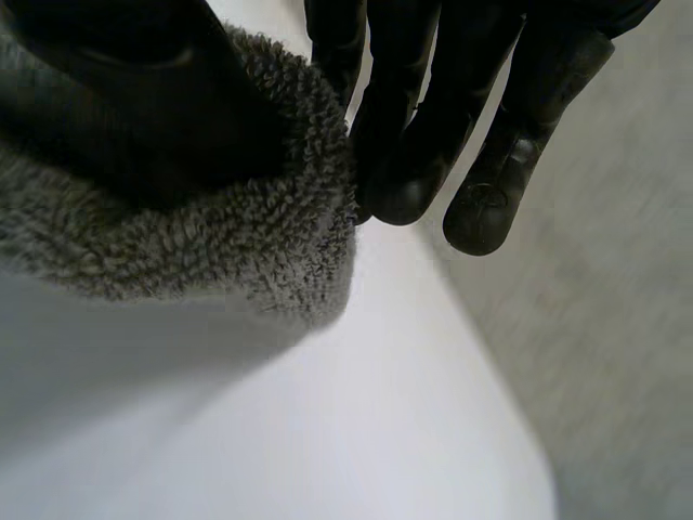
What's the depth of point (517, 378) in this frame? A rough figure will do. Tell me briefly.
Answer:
By my estimate, point (517, 378) is 63cm from the camera.
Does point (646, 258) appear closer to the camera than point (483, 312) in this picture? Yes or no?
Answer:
Yes.
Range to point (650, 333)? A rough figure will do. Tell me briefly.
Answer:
From the viewpoint of this photo, point (650, 333) is 55cm away.
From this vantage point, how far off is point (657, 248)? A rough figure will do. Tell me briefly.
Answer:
Measured from the camera, point (657, 248) is 52cm away.
